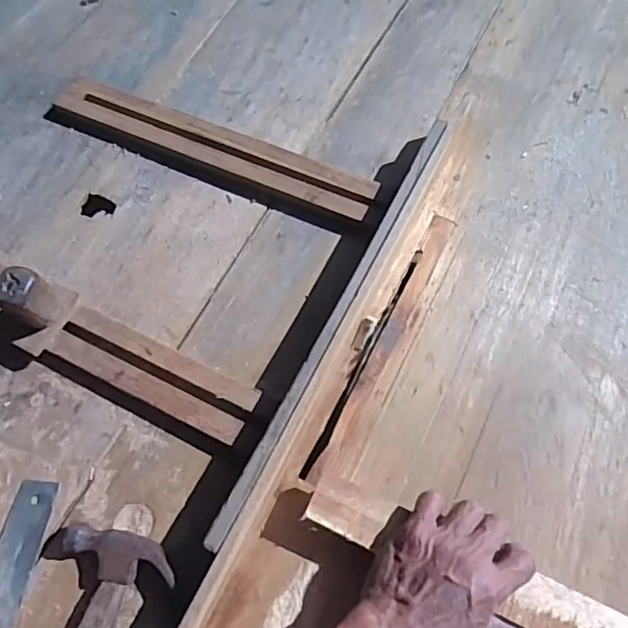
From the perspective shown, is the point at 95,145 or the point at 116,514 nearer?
the point at 116,514

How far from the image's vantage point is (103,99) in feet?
2.25

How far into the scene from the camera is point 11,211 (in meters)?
0.63

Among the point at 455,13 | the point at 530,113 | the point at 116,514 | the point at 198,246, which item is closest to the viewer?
the point at 116,514

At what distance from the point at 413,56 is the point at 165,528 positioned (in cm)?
65.7

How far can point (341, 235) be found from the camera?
0.59 metres

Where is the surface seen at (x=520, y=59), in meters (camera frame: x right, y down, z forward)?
(0.279, -0.345, 0.717)

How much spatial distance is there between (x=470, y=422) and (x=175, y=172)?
1.448 ft

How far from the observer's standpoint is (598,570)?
1.419 ft

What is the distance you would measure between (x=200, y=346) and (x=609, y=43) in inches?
26.90

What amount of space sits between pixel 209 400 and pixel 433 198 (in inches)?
13.33

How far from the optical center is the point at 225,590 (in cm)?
43.3

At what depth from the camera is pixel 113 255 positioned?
594mm

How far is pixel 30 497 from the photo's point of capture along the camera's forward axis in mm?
475

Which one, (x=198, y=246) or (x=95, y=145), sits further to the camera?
(x=95, y=145)

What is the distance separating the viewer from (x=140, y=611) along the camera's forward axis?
0.43 metres

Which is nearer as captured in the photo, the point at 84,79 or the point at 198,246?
the point at 198,246

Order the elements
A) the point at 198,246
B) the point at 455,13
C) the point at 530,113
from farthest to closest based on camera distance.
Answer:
the point at 455,13 → the point at 530,113 → the point at 198,246

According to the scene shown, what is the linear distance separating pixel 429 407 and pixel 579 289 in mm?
208

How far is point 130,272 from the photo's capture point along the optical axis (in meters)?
0.58

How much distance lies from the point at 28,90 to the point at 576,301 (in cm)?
74.7

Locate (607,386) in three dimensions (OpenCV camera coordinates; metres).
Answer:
(0.278, 0.068, 0.501)

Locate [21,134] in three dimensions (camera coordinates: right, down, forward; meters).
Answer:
(-0.380, -0.233, 0.688)
